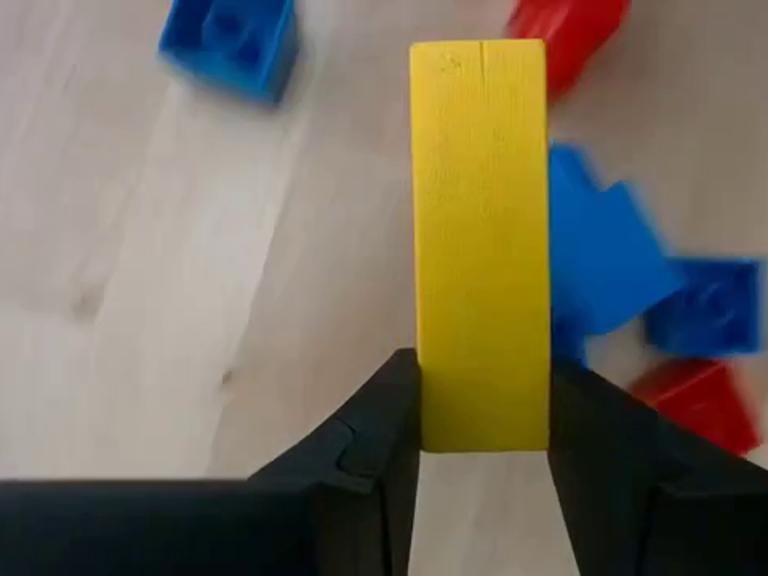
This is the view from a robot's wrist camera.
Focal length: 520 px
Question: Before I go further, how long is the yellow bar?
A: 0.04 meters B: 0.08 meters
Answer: B: 0.08 meters

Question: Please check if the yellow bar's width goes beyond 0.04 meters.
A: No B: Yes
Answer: A: No

